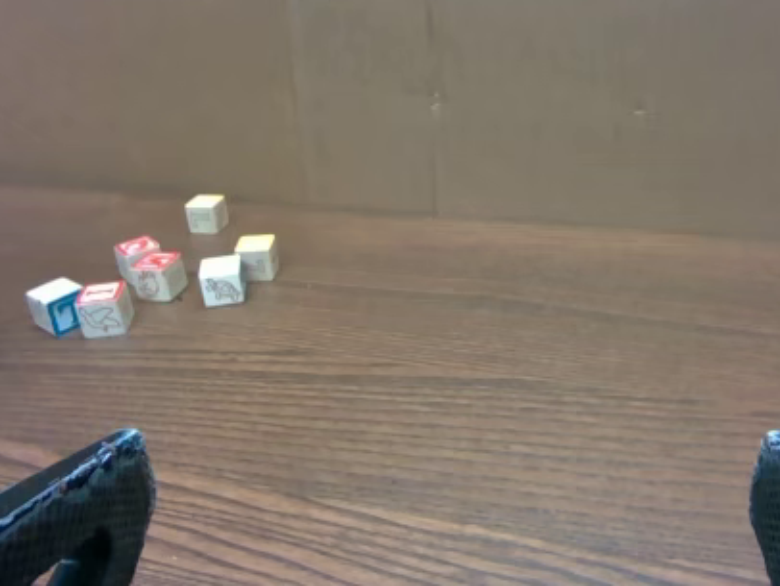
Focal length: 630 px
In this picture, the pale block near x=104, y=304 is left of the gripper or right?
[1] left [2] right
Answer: [1] left
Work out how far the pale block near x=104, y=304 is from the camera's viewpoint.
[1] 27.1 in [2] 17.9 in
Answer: [2] 17.9 in
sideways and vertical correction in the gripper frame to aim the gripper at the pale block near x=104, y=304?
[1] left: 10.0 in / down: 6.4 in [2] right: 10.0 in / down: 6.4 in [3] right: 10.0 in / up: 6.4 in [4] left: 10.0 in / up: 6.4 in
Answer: [1] left: 10.0 in / down: 6.4 in
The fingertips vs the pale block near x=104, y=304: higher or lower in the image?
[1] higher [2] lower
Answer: [2] lower
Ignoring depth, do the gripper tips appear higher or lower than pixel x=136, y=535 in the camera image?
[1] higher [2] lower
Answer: [1] higher
